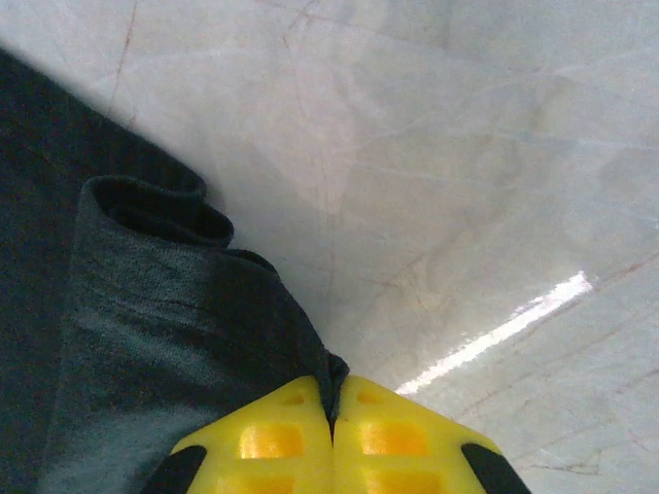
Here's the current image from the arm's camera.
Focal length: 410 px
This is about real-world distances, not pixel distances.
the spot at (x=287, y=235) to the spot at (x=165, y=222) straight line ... 0.030 m
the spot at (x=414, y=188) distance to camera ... 0.090 m
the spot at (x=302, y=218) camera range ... 0.101 m
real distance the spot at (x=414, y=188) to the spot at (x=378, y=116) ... 0.018 m
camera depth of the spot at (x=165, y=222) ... 0.099 m
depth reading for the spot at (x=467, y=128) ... 0.081 m
